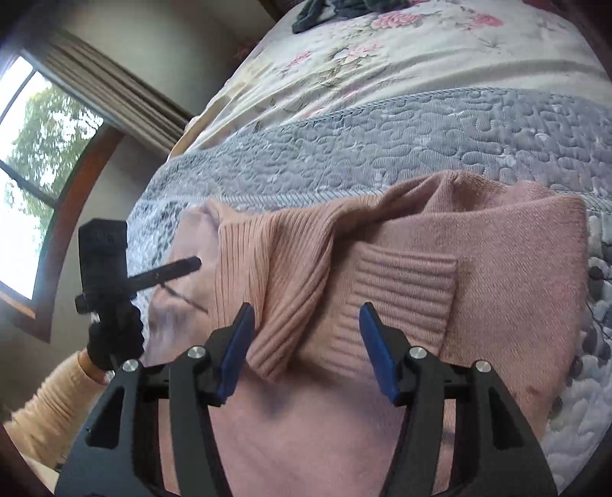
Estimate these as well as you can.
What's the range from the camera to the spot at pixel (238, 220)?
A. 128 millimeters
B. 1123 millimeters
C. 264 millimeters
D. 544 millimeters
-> C
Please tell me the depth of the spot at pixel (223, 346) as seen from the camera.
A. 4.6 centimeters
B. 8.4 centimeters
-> B
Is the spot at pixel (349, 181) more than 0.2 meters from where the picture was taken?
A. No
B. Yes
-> B
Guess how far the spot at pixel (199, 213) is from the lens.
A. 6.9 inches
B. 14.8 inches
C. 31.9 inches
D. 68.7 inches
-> B
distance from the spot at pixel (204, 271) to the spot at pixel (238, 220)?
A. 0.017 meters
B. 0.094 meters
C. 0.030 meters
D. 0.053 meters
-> B
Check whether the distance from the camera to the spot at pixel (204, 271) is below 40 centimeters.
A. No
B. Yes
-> B
